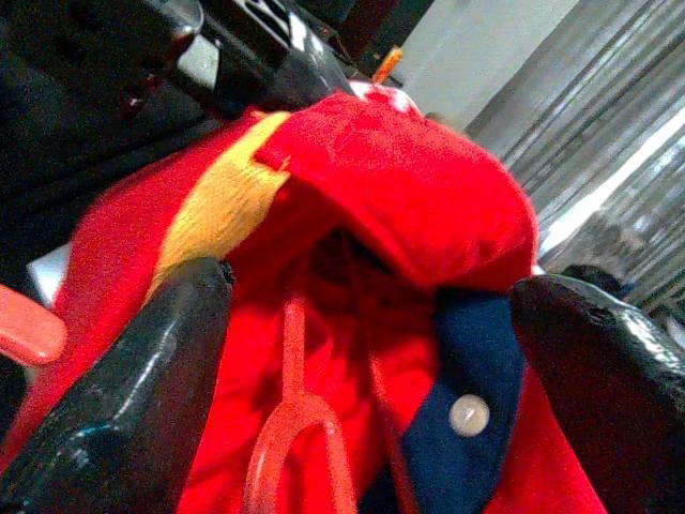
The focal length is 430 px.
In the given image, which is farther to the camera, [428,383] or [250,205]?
[428,383]

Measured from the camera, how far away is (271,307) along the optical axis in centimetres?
13.8

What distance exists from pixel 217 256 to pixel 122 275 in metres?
0.021

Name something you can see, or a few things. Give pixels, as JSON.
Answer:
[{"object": "white button", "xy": [463, 411]}, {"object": "red hanger", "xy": [272, 442]}]

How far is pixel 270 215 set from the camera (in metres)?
0.115

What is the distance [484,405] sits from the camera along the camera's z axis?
0.422 feet

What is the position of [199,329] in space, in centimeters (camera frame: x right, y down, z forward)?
(-2.5, 1.3, 7.6)

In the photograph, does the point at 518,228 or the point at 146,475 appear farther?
the point at 518,228

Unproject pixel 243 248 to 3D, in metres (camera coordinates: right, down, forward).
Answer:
(-0.026, -0.001, 0.116)

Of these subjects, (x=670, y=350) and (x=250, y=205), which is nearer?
(x=670, y=350)

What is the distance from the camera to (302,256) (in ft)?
0.483

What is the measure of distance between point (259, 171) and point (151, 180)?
0.105 ft

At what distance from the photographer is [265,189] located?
0.342ft

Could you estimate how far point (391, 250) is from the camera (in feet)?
0.389

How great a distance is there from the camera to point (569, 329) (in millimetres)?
81

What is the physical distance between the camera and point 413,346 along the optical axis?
0.150 metres

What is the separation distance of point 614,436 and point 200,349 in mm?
72

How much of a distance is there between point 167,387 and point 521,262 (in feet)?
0.347
